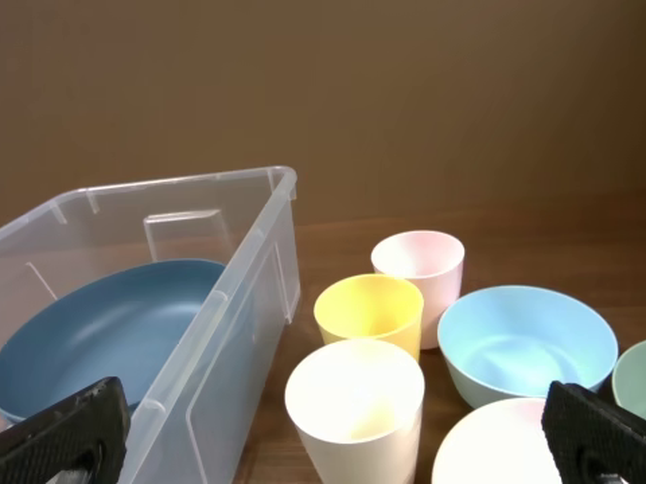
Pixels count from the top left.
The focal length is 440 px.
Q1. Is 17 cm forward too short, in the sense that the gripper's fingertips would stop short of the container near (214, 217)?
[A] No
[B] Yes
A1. [B]

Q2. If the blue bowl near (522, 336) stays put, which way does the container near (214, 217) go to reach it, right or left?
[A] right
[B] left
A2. [A]

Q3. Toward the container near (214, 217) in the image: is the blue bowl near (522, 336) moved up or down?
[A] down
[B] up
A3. [B]

